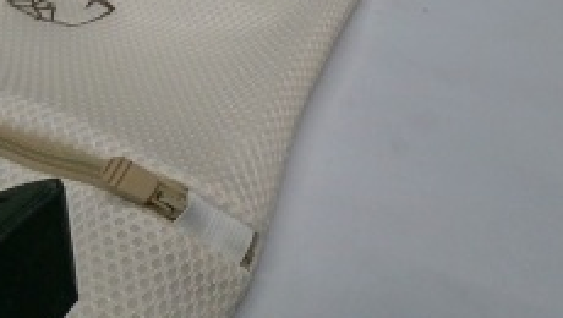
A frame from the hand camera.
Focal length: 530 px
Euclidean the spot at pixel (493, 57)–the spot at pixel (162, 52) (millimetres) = 167
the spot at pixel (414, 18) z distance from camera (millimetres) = 292
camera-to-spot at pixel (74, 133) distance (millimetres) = 200
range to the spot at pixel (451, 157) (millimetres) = 224
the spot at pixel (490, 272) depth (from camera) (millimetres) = 189
